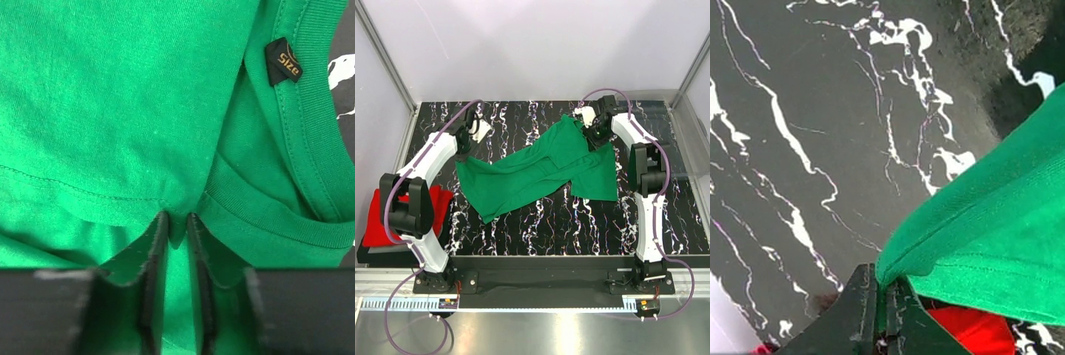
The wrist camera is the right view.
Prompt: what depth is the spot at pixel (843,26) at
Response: Roughly 24.1 centimeters.

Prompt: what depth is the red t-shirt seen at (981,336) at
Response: Roughly 24.7 centimeters.

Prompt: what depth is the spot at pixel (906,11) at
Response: Roughly 22.5 centimeters.

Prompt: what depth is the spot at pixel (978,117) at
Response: Roughly 23.1 centimeters.

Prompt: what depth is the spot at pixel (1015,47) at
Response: Roughly 21.1 centimeters.

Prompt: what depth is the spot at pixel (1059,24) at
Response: Roughly 20.0 centimeters.

